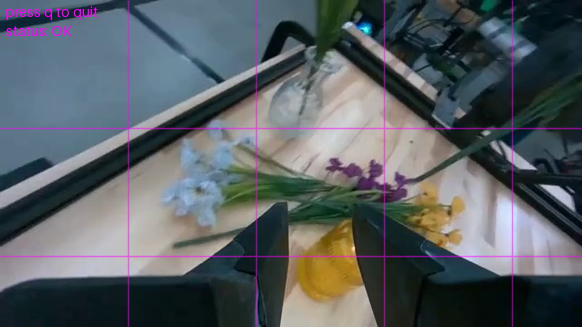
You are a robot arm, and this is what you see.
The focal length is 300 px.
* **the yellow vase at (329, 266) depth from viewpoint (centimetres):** 27
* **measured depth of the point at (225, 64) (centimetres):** 172
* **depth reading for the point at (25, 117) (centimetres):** 107
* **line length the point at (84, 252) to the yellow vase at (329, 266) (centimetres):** 22
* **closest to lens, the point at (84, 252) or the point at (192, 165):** point at (84, 252)
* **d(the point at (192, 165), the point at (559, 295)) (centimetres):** 31
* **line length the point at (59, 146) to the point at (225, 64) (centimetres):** 95
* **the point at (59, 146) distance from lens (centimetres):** 106
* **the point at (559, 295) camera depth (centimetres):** 4
